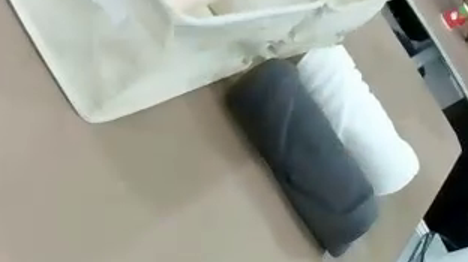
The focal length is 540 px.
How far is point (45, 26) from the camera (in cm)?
42.3
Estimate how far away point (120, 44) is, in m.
0.399
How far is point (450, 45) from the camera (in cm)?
194.9
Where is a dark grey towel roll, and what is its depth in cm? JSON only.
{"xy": [323, 183], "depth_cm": 55.6}
